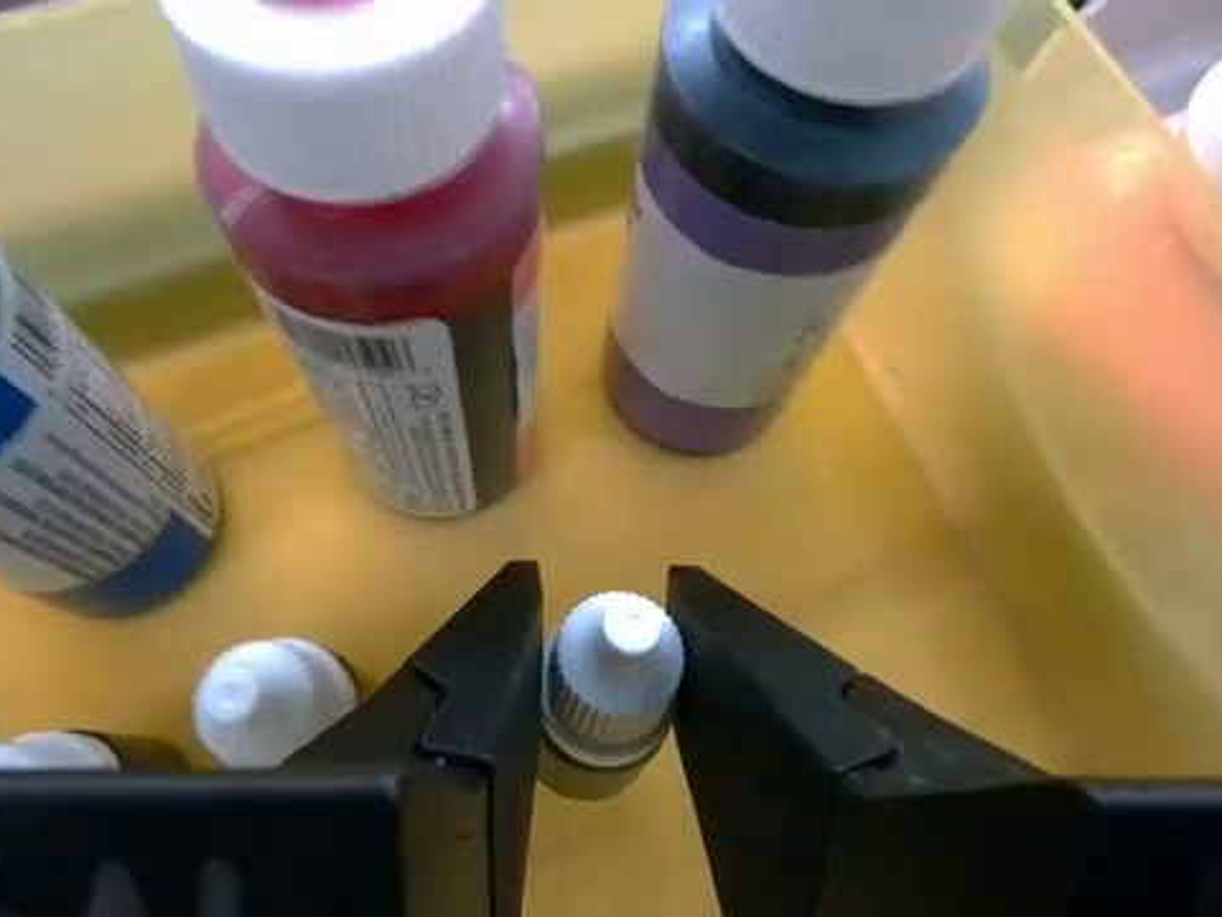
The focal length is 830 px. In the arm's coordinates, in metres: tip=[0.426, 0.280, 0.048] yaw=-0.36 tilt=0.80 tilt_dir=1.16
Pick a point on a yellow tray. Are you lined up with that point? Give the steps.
Yellow tray: at (1047, 434)
Where the gripper would land, going straight down: (619, 609)
Error right in the image ≈ 0.067 m
Error up in the image ≈ 0.029 m
Image right, in the arm's axes = (cos(yaw), sin(yaw)) = (cos(-0.36), sin(-0.36)) = (0.936, -0.352)
Image up, in the arm's axes = (-sin(yaw), cos(yaw)) = (0.352, 0.936)
Move = error right · image right + error up · image up = 0.067 · (0.936, -0.352) + 0.029 · (0.352, 0.936) = (0.073, 0.004) m
New position = tip + move = (0.426, 0.280) + (0.073, 0.004) = (0.499, 0.284) m
Length of the move = √(0.073² + 0.004²) = 0.073 m
Lined up (within 0.02 m)? 0.073 ≥ 0.02, so no
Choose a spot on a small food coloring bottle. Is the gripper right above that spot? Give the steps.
Small food coloring bottle: at (612, 686)
Where the gripper would land, going straight down: (619, 609)
Error right in the image ≈ -0.004 m
Error up in the image ≈ -0.013 m
Image right, in the arm's axes = (cos(yaw), sin(yaw)) = (cos(-0.36), sin(-0.36)) = (0.936, -0.352)
Image up, in the arm's axes = (-sin(yaw), cos(yaw)) = (0.352, 0.936)
Move = error right · image right + error up · image up = -0.004 · (0.936, -0.352) + (-0.013) · (0.352, 0.936) = (-0.008, -0.011) m
New position = tip + move = (0.426, 0.280) + (-0.008, -0.011) = (0.418, 0.269) m
Length of the move = √((-0.008)² + (-0.011)²) = 0.014 m
Lined up (within 0.02 m)? 0.014 < 0.02, so yes
